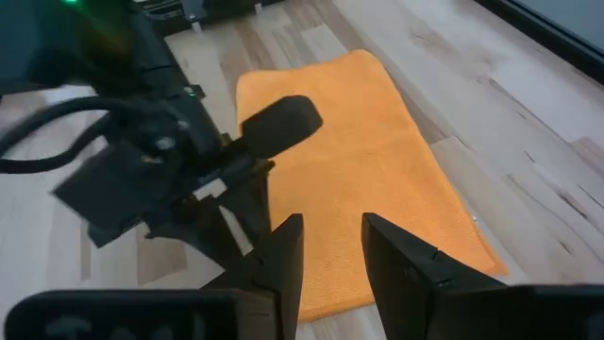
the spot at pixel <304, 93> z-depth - 38.9 centimetres.
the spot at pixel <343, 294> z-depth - 25.0 centimetres.
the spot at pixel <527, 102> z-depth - 34.9 centimetres.
